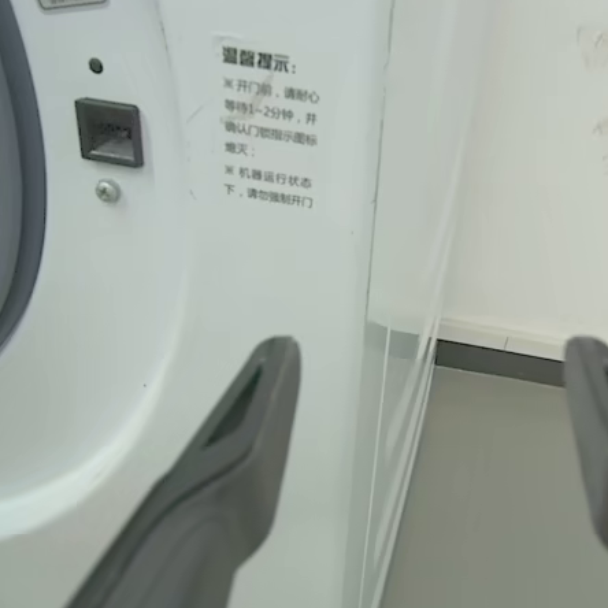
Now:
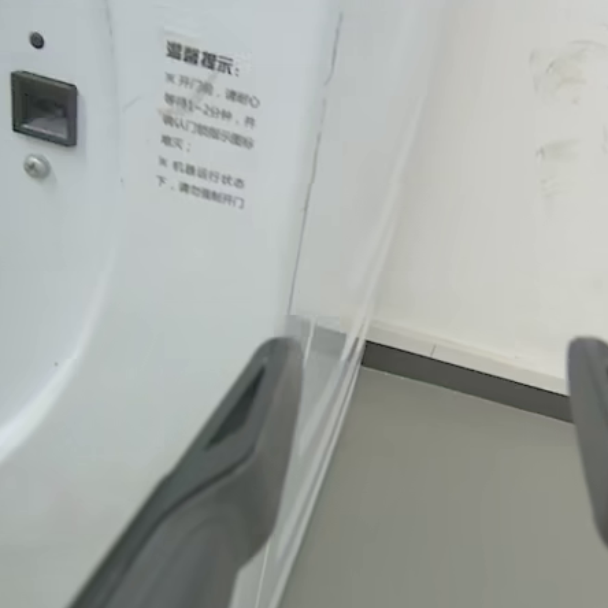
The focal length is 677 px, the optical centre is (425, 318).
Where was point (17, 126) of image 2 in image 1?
[85, 153]
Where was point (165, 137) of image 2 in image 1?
[228, 145]
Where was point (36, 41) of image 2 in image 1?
[95, 67]
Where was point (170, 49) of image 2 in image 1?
[226, 55]
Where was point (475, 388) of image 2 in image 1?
[552, 377]
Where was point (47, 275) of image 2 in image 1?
[126, 298]
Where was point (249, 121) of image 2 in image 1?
[311, 117]
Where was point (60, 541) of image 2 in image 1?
hidden
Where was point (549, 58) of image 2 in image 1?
[597, 31]
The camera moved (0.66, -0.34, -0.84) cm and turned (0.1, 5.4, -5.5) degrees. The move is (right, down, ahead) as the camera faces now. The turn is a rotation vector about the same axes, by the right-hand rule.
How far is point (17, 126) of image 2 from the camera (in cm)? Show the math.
In image 1: (85, 153)
Lens distortion: small
Corrected for the turn = (85, 153) rotated by (-0.1, -5.4, 5.5) degrees = (20, 109)
Parallax in y = 109 - 126 = -17 px
Pixels from centre = 109 - 318 = -209 px
Depth = (focal length * move down - pixels from centre * move ahead) / parallax = (677 * (-0.34) - (-209) * (-0.84)) / (-17) = (-230.18 - 175.56) / (-17) = -405.74 / (-17) = 23.9 cm
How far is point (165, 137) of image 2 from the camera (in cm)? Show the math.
In image 1: (228, 145)
Lens distortion: small
Corrected for the turn = (228, 145) rotated by (-0.1, -5.4, 5.5) degrees = (175, 119)
Parallax in y = 119 - 137 = -18 px
Pixels from centre = 119 - 318 = -199 px
Depth = (focal length * move down - pixels from centre * move ahead) / parallax = (677 * (-0.34) - (-199) * (-0.84)) / (-18) = (-230.18 - 167.16) / (-18) = -397.34 / (-18) = 22.1 cm
